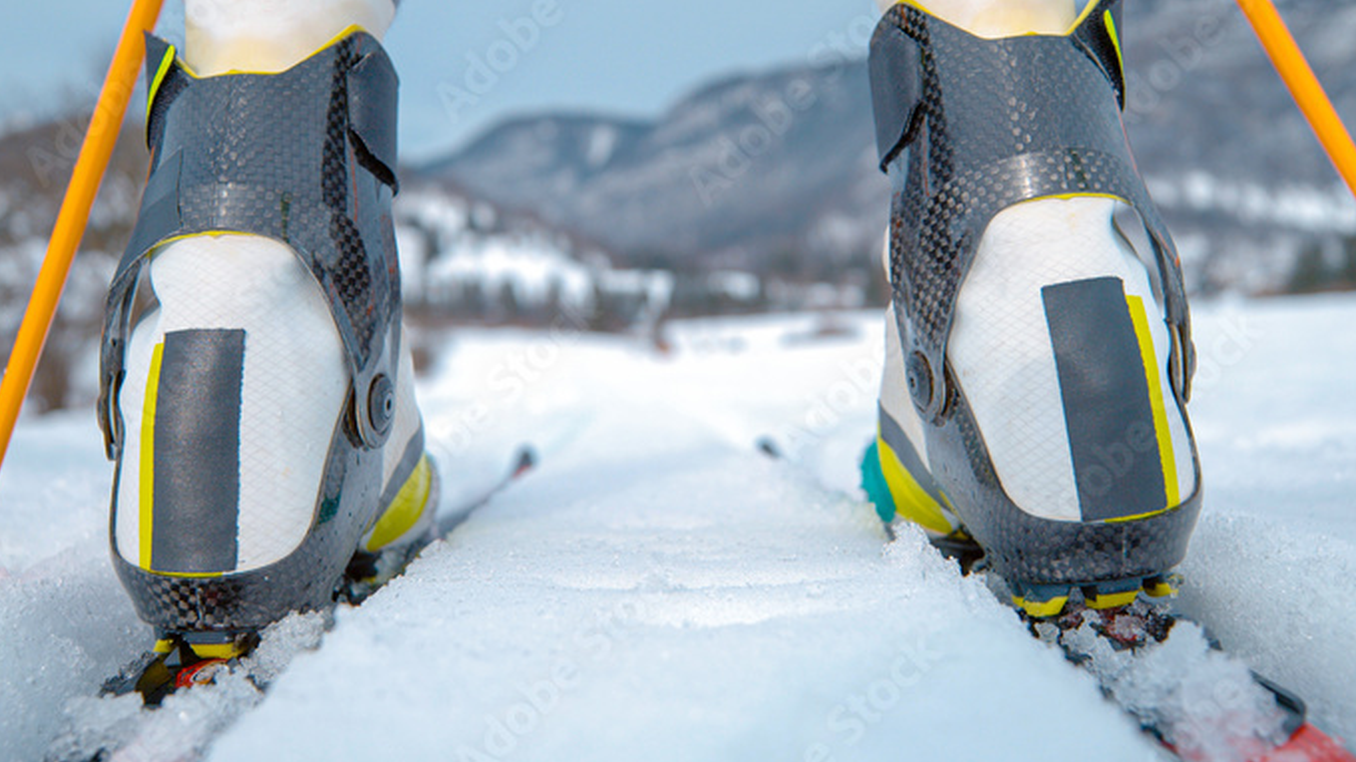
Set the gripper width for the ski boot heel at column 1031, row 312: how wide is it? Something like 102 millimeters.
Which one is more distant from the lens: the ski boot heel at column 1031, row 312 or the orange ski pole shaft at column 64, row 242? The orange ski pole shaft is deeper.
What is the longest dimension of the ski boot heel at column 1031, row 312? Around 198 millimeters long.
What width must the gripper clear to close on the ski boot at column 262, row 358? Approximately 106 millimeters.
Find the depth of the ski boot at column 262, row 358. Estimated at 338 millimeters.
